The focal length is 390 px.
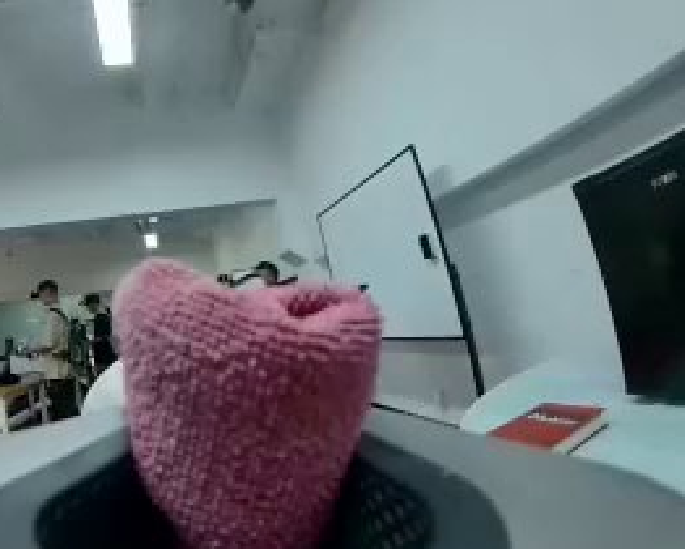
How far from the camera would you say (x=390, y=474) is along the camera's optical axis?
0.244ft

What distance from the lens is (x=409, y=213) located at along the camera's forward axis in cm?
188.9

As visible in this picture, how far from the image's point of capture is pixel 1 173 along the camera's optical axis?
2.469 metres

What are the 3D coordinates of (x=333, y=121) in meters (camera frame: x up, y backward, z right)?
(1.053, -2.623, -0.035)

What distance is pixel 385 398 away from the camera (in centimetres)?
299.4

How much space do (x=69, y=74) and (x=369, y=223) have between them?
277.1 cm

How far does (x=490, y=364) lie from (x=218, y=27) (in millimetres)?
2795

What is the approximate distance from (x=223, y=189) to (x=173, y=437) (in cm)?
352.3

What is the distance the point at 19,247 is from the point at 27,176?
213.8 centimetres

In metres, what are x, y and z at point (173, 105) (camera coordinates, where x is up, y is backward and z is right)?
(1.549, -3.167, -1.518)

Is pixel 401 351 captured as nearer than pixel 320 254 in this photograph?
Yes

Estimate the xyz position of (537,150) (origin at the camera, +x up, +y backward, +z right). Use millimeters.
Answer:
(461, -1512, 791)

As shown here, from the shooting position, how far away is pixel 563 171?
1.447 metres

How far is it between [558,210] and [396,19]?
121.2 cm

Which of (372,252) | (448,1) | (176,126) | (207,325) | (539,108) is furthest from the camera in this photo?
(176,126)

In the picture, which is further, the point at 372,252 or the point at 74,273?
the point at 74,273

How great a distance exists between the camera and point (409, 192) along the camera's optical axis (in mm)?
1854

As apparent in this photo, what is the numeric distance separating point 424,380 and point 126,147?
2.989 metres

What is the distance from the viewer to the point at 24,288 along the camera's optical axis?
13.334 feet

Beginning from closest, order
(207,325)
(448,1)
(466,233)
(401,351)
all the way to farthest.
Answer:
1. (207,325)
2. (448,1)
3. (466,233)
4. (401,351)

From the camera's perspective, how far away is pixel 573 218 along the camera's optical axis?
4.805 feet

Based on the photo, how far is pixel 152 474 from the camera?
0.067 m

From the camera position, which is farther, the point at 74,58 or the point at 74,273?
the point at 74,273
